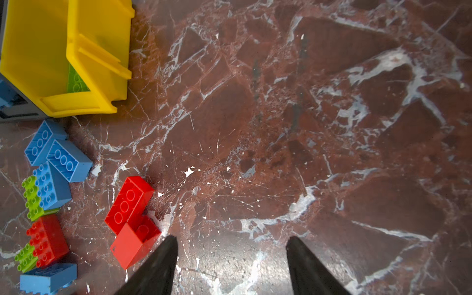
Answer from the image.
To slide the yellow bin located at (58,33) to the nearest side edge of the photo, which way should it move, left or right?
A) right
B) left
Answer:
B
Because of the blue lego located at (66,157), which side of the frame is the safe lane, left or right?
A) right
B) left
Answer:
A
Which of the blue lego located at (66,157) or the red lego located at (48,240) survives longer if the picture is cropped downward from its top?
A) the red lego
B) the blue lego
Answer:
A
Suppose a grasp at the current spot misses the red lego located at (48,240). Seen from the camera, which side of the empty grasp is the red lego located at (48,240) on, right or left?
A) left
B) right
Answer:
A
Would telling the robot to swing its gripper rightward in the camera frame send it toward it or away from it, with respect to the red lego located at (48,240)?
A) toward it
B) away from it
Answer:
B
